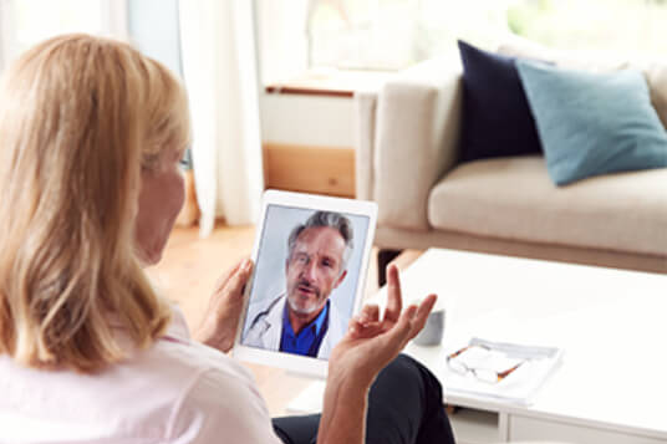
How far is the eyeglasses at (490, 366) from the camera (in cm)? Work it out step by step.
Edges: (446, 357), (525, 360)
True size ≈ 14.9 cm
Size in the image = √((525 - 446)² + (360 - 357)²) = 79 px
Focal length ≈ 970 px
Depth = focal length × true size / size in the image = 970 × 14.9 / 79 = 182.9 cm
